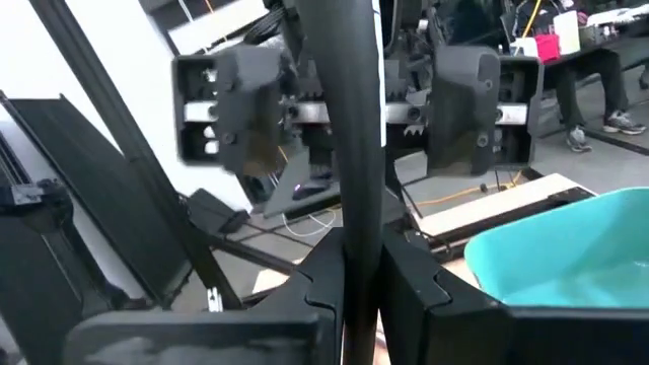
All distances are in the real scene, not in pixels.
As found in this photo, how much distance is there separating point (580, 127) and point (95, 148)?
399.9 cm

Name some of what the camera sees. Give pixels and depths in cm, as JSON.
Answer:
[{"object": "black utensil handle", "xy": [349, 132], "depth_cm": 6.8}, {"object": "teal tub", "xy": [568, 258], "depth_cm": 48.0}]

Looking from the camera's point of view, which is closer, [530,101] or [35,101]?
[530,101]

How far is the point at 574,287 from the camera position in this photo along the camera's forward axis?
1.552ft

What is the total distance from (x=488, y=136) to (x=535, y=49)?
7.826ft

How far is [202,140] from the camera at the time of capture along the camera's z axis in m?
0.183

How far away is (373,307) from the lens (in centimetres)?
9.0

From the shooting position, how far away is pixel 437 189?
2.696 metres

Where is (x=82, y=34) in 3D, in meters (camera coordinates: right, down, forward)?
(-0.393, -0.236, 0.515)

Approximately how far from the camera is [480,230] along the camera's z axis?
2.214ft

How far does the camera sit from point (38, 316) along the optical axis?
225.0 centimetres

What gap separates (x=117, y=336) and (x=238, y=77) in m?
0.136

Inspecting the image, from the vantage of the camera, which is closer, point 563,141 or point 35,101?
point 35,101

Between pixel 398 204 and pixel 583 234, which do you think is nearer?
pixel 583 234

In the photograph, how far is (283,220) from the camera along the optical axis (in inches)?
43.41

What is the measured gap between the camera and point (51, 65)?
2.636 meters

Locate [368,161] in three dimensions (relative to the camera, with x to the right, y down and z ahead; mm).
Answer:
(8, -5, 72)

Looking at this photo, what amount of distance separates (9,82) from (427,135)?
326.9 centimetres
